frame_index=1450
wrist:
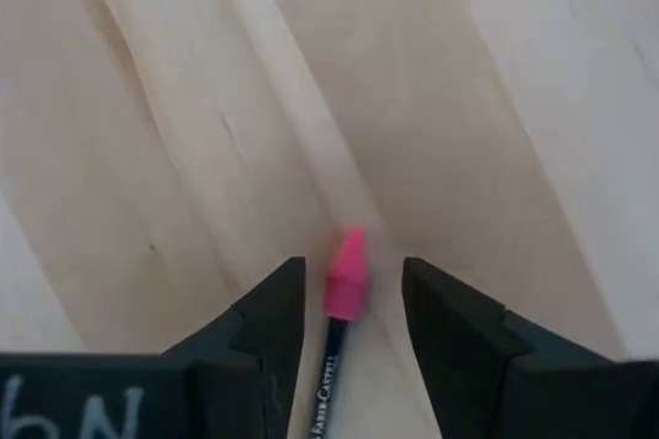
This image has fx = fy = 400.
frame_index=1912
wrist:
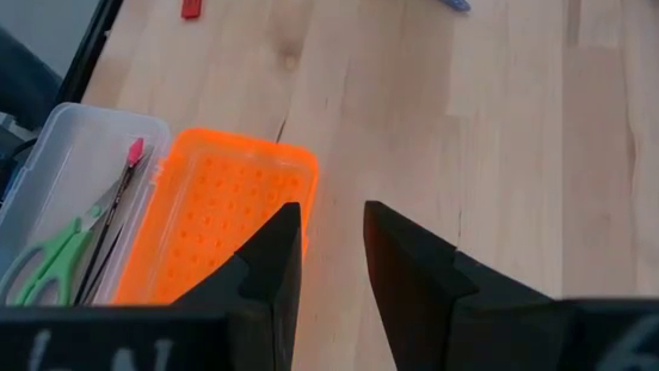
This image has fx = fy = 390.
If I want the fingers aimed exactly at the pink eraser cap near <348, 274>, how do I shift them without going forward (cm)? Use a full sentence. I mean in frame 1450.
To aim the arm at the pink eraser cap near <348, 274>, jog it 0.1 cm left and 0.2 cm up.
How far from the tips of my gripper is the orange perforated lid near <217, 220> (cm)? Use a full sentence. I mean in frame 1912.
The orange perforated lid near <217, 220> sits 25.1 cm from the gripper's fingertips.
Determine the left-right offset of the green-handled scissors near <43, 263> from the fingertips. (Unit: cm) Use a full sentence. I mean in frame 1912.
The off-center distance of the green-handled scissors near <43, 263> from the gripper centerline is 24.2 cm left.
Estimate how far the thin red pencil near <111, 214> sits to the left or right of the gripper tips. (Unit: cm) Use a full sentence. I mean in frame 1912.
The lateral offset of the thin red pencil near <111, 214> from the gripper fingertips is 18.7 cm left.
